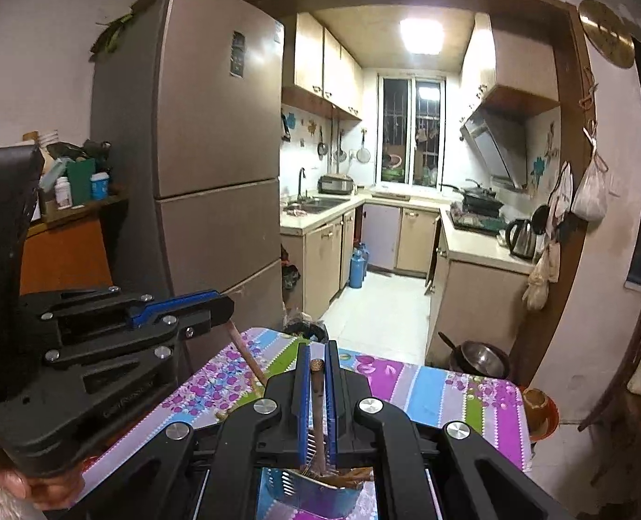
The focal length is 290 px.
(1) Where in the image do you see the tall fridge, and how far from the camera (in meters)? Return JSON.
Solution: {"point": [214, 144], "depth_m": 0.8}
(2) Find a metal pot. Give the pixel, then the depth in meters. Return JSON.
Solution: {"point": [479, 358], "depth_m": 1.3}
